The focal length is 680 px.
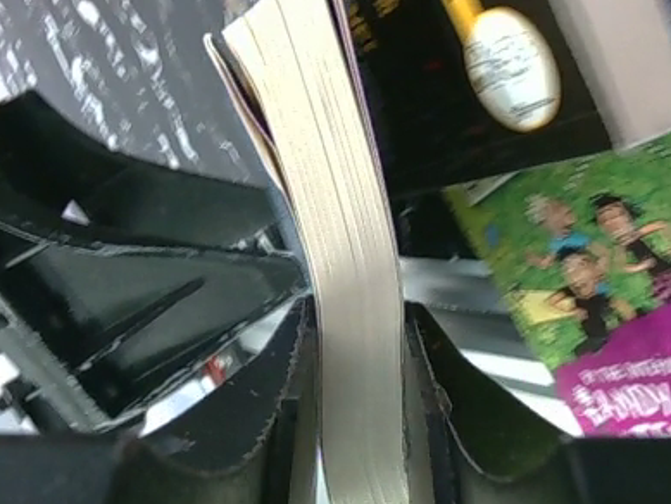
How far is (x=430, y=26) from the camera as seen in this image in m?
0.140

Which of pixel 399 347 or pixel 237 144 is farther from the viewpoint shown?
pixel 237 144

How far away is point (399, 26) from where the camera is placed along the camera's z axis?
0.148 metres

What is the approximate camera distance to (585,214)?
0.588 feet

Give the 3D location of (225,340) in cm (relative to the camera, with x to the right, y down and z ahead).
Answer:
(-3.8, 3.1, 23.9)

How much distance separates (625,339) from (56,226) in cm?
17.0

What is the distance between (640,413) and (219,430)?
0.156 metres

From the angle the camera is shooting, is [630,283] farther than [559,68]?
Yes

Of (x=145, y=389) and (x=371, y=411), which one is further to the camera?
(x=145, y=389)

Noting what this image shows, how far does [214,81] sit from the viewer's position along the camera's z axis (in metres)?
0.360

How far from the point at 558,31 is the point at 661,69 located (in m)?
0.020

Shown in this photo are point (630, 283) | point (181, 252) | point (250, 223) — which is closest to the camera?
point (630, 283)

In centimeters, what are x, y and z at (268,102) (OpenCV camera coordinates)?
(-1.3, -2.9, 13.0)

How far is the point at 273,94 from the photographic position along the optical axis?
12.9cm

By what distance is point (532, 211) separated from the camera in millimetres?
194

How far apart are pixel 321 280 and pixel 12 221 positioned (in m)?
0.115

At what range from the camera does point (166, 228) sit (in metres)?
0.297

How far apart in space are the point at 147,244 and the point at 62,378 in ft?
0.164

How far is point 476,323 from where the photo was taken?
28.0 centimetres

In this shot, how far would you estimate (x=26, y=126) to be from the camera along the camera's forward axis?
27.8 cm

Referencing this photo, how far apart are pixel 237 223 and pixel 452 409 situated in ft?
0.723

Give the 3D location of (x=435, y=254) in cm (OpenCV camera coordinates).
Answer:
(4.2, 0.1, 27.9)

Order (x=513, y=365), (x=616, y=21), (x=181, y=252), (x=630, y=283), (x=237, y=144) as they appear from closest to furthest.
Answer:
(x=616, y=21) < (x=630, y=283) < (x=181, y=252) < (x=513, y=365) < (x=237, y=144)
